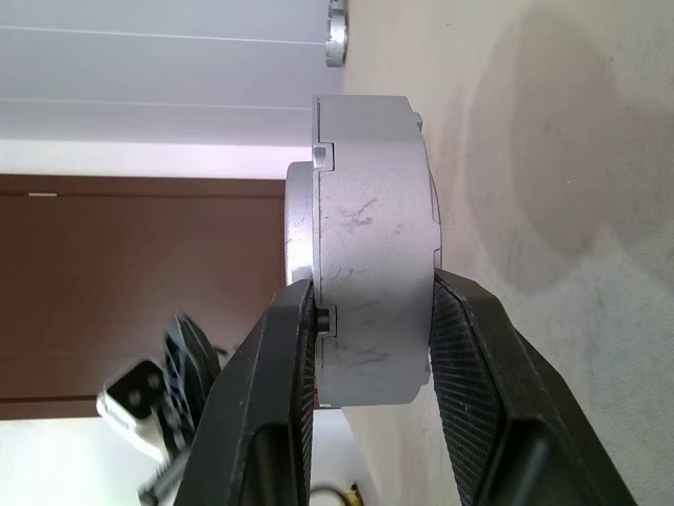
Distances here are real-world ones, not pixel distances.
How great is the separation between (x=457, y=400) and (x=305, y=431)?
0.092ft

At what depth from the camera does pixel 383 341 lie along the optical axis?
0.307 ft

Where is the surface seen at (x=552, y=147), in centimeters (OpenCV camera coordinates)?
(7.4, -3.5, 13.7)

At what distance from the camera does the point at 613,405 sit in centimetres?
11.0

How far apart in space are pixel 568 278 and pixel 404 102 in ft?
0.244

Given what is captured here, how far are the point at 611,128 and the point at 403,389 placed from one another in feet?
0.295

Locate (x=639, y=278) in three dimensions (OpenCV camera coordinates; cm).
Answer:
(7.7, 0.6, 10.2)

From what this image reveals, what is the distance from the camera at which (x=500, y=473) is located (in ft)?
0.203

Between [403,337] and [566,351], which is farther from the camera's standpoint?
[566,351]

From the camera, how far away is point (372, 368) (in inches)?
3.84

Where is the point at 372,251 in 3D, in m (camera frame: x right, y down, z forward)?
(0.009, -0.001, 0.089)

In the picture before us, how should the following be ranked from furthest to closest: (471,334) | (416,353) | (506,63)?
1. (506,63)
2. (416,353)
3. (471,334)

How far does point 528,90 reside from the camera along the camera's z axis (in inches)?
5.93

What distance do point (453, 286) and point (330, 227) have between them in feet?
0.094

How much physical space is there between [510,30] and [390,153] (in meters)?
0.108

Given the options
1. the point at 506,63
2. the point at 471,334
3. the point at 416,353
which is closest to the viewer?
the point at 471,334

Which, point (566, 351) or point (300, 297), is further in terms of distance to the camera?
point (566, 351)

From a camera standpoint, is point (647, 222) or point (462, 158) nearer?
point (647, 222)

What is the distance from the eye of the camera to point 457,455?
0.251 ft

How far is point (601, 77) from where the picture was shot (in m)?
0.114

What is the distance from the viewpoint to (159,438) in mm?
278

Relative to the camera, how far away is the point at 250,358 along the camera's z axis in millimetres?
68

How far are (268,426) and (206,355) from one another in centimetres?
20.4
